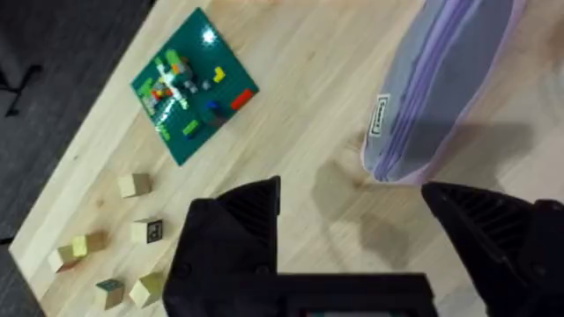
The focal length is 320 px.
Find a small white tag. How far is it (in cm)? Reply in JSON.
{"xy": [382, 97], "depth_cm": 30.1}
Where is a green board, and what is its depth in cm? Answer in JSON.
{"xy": [189, 113], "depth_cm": 44.9}
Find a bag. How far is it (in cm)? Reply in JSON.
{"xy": [447, 54], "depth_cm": 24.3}
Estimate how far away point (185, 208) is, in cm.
45.5
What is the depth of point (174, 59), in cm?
43.2
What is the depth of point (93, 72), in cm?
180.5
